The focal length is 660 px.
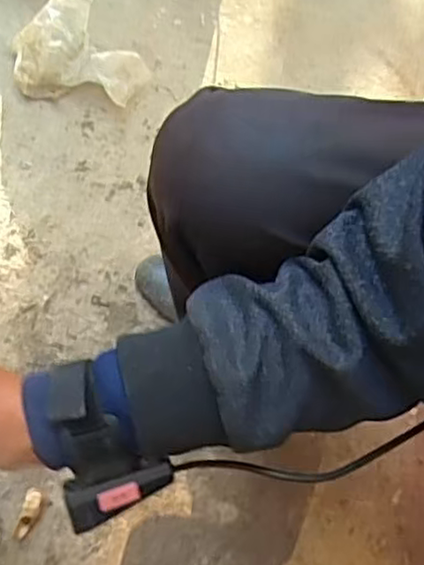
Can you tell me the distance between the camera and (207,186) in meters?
0.385

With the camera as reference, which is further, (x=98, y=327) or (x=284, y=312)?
(x=98, y=327)

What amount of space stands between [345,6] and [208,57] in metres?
0.281

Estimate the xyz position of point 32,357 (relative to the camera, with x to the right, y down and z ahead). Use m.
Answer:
(-0.234, 0.096, 0.867)

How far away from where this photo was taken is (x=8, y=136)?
959mm

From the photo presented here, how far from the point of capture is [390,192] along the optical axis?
359 millimetres

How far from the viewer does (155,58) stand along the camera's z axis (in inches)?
40.04

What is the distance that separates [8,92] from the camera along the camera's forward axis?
3.166 ft

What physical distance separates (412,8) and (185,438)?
3.260 ft

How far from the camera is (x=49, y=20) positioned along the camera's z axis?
0.907m

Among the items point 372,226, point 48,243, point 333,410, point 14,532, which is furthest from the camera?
point 48,243

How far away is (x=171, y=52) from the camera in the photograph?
3.374 feet

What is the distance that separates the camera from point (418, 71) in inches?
39.51

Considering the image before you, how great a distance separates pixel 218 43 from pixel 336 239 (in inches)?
29.94

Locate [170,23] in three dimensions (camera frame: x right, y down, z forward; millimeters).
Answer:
(-67, -427, 1048)

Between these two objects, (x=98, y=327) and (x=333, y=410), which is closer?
(x=333, y=410)

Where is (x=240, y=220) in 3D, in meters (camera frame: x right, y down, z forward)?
(0.017, -0.037, 0.390)

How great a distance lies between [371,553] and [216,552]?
190 mm

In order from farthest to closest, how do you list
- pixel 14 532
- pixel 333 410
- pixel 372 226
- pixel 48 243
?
1. pixel 48 243
2. pixel 14 532
3. pixel 333 410
4. pixel 372 226

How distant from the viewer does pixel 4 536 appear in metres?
0.821

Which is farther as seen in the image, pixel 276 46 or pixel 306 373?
pixel 276 46

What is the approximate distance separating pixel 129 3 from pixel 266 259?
78.4 cm

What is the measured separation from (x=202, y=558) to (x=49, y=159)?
572mm
